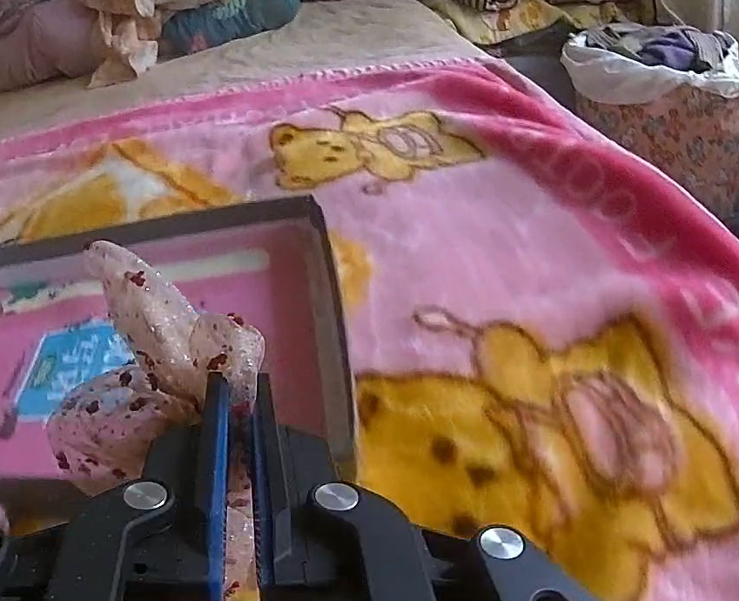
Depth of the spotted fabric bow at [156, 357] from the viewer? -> 124 millimetres.
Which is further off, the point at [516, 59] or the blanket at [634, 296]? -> The point at [516, 59].
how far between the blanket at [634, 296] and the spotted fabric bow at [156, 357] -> 296 millimetres.
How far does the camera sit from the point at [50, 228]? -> 457 millimetres.
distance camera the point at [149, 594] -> 64 millimetres.
